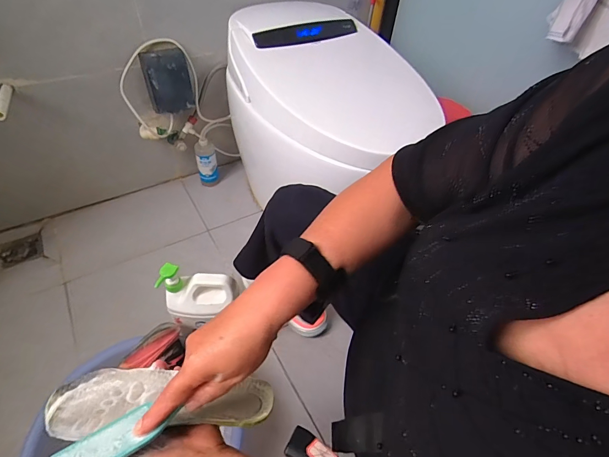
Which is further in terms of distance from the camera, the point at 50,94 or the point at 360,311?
the point at 50,94

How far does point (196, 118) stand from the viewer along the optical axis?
3.557 feet

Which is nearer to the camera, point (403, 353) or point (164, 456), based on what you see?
point (403, 353)

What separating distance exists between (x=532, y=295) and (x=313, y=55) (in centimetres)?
87.7

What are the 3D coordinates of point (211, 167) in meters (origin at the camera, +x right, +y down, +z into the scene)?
(-0.310, -0.202, 1.177)

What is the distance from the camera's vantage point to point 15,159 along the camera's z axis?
3.048 feet

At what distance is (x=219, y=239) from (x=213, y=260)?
70 mm

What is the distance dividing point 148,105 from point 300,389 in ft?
2.831

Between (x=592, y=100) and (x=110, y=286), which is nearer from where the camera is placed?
(x=592, y=100)

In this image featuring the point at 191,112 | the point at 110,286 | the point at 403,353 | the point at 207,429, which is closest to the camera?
the point at 403,353

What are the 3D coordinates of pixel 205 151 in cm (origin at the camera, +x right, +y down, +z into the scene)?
(-32.4, -25.0, 115.4)

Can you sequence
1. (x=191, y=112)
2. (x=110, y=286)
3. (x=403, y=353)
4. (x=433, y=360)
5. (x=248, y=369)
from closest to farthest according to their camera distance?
(x=433, y=360), (x=403, y=353), (x=248, y=369), (x=110, y=286), (x=191, y=112)

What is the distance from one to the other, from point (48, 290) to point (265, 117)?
2.442 feet

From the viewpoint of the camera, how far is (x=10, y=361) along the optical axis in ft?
2.740

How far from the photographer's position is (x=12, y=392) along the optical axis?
2.607 ft

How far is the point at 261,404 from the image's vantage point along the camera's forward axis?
0.389 meters

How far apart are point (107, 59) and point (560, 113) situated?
100.0 centimetres

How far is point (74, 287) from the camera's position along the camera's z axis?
926mm

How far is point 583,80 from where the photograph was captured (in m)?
0.220

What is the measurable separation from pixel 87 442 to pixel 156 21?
111.0cm

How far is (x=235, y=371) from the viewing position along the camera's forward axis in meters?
0.311

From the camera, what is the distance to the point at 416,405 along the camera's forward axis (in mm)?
247

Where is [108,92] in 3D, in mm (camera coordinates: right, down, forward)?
(-523, -362, 945)
